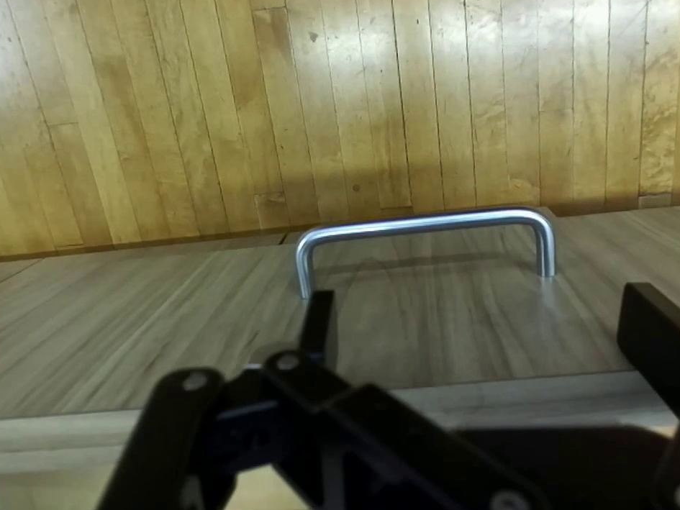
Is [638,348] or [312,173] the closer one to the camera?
[638,348]

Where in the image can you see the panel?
(432, 326)

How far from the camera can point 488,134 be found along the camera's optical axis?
2.915 ft

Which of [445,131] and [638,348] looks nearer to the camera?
[638,348]

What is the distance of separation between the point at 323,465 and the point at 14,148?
45.96 inches

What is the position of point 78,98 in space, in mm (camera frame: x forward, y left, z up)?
(1014, 481, 289)

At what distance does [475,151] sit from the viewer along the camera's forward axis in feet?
2.958

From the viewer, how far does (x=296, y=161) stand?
972 mm

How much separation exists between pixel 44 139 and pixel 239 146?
1.250 ft

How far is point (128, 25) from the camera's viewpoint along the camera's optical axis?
3.147 ft

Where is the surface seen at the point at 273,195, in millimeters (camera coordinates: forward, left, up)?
(996, 123, 112)

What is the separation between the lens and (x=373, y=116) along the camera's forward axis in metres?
0.922

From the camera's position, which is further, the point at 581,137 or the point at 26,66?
the point at 26,66

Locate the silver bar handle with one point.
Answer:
(424, 224)

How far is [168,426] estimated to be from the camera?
98 millimetres

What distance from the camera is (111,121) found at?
1.017 meters

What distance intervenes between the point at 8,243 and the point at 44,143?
0.226 metres

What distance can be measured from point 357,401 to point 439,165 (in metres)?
0.864

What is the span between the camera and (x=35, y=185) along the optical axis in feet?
3.531
